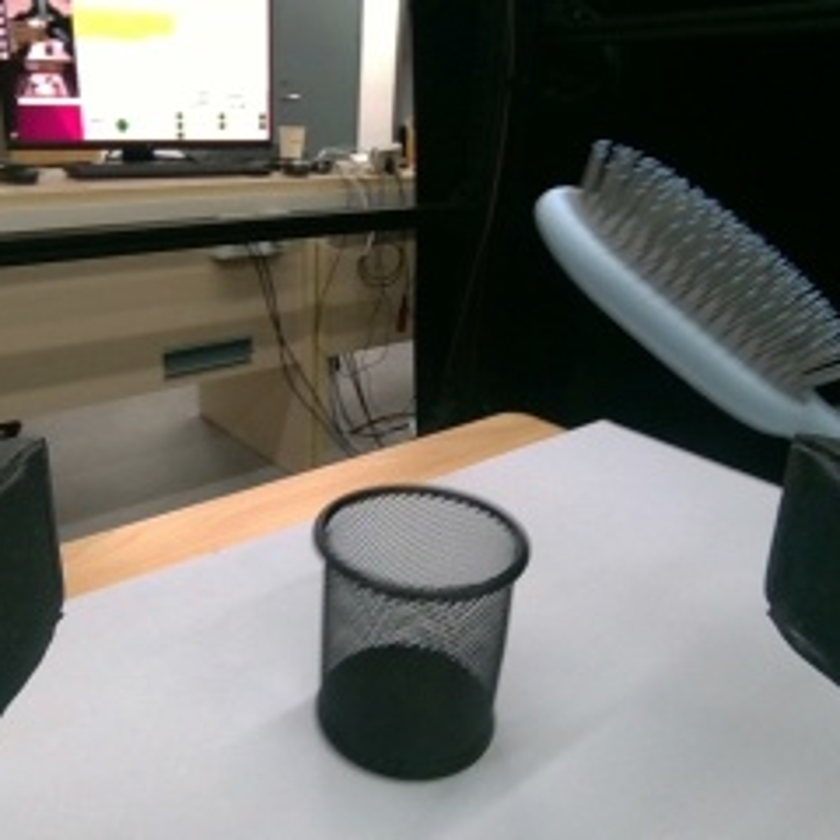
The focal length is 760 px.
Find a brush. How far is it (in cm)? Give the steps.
Location: (687, 278)
Edges: (663, 358), (764, 242)
Size in pixels = √((764 − 663)² + (358 − 242)²) = 154 px
Physical size ≈ 5.1 cm
Depth = focal length × physical size / size in pixels = 760 × 5.1 / 154 = 25.2 cm
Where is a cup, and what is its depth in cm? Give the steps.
Location: (425, 551)
Edges: (420, 488), (420, 778)
Size in pixels = 778 − 488 = 290 px
Physical size ≈ 12.4 cm
Depth = focal length × physical size / size in pixels = 760 × 12.4 / 290 = 32.5 cm
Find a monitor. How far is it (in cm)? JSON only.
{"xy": [131, 78], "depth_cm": 164.5}
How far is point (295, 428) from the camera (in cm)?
188.4
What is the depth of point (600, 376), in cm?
155.8
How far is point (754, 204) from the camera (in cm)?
122.6
